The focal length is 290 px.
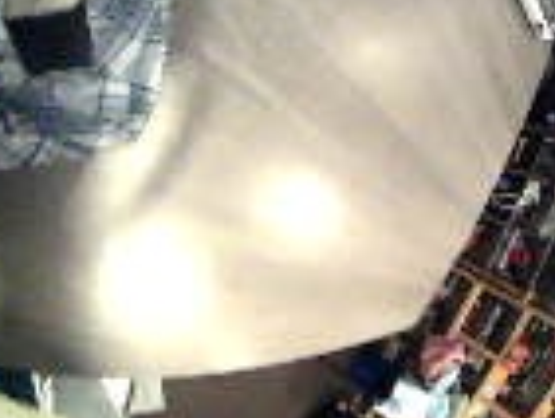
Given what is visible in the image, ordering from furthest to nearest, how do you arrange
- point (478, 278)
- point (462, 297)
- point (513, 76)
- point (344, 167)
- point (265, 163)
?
1. point (462, 297)
2. point (478, 278)
3. point (513, 76)
4. point (344, 167)
5. point (265, 163)

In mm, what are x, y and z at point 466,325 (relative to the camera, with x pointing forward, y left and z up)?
(1677, -1261, -837)

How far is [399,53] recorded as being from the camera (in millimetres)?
296

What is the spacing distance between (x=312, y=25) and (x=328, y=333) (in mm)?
391

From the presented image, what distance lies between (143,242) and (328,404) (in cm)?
218.0

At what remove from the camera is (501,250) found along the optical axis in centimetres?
153.0

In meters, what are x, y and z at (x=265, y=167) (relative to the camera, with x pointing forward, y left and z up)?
(0.284, 0.012, 0.039)

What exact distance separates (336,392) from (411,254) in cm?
190.4

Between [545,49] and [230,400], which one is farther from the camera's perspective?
[230,400]

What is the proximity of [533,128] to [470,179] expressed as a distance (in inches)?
73.18

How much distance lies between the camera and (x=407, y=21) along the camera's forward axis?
11.15 inches

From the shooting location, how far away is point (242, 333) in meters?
0.340

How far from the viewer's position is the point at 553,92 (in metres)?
0.961

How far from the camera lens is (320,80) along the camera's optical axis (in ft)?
0.898

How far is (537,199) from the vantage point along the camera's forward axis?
146.0cm

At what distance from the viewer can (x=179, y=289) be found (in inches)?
11.32

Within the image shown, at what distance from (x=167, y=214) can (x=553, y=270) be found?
2115 millimetres

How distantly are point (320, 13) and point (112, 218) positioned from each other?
0.251 m

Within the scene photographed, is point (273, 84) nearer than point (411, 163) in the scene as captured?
Yes

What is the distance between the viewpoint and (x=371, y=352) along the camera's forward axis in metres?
1.871

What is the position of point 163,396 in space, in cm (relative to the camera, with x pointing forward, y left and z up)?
(123.6, 57.6, -82.3)

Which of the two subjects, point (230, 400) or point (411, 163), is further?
point (230, 400)

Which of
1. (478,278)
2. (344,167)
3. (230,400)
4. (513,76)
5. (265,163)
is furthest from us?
(478,278)
